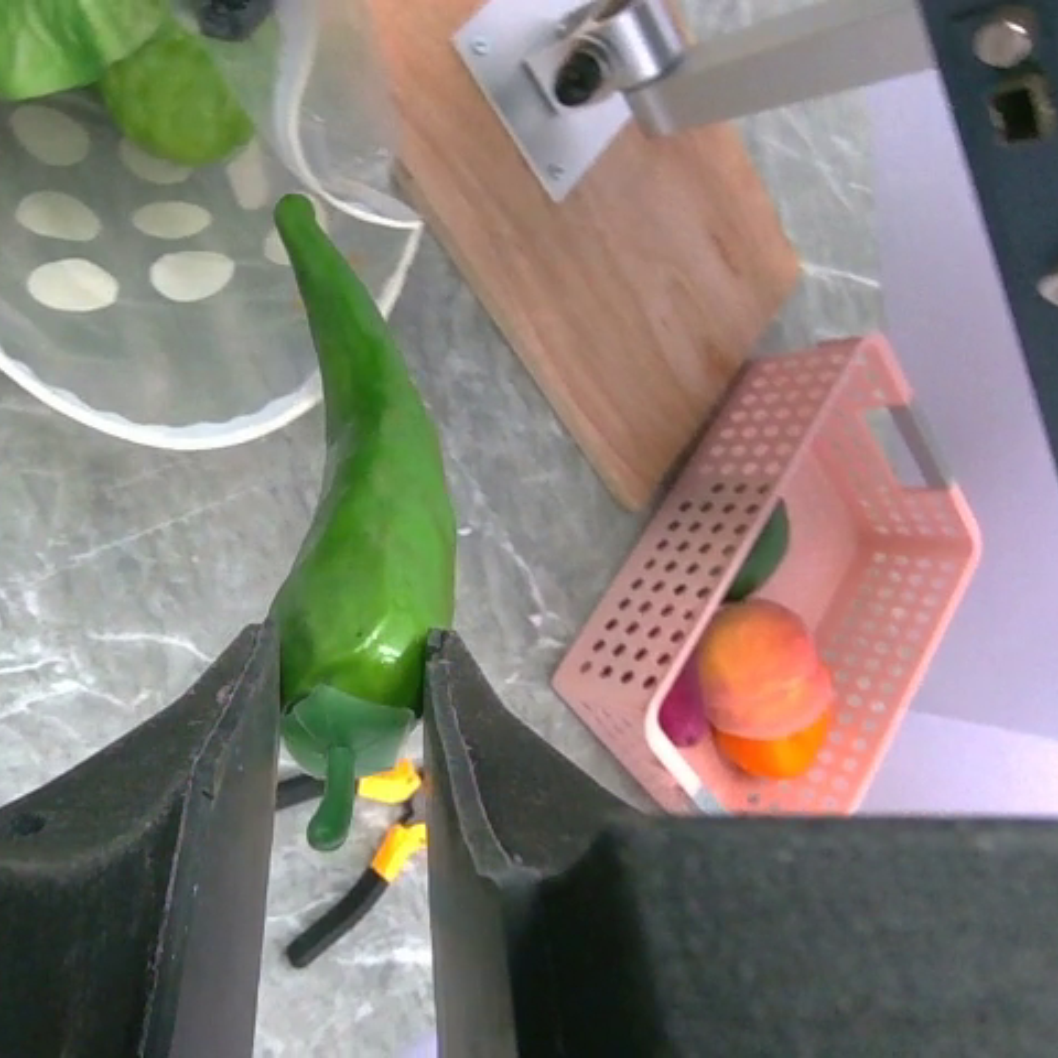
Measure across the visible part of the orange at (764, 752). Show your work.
Physical size ≈ 6.0 cm
Edges: (725, 759), (823, 742)
Apparent size = √((823 - 725)² + (759 - 742)²) = 99 px
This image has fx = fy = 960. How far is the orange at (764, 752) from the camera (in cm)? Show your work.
Distance = focal length × physical size / apparent size = 960 × 6.0 / 99 = 58.2 cm
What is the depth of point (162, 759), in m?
0.09
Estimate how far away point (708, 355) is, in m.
0.59
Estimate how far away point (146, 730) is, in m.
0.10
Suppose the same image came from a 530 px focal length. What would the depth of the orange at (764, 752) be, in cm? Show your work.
Distance = focal length × physical size / apparent size = 530 × 6.0 / 99 = 32.1 cm
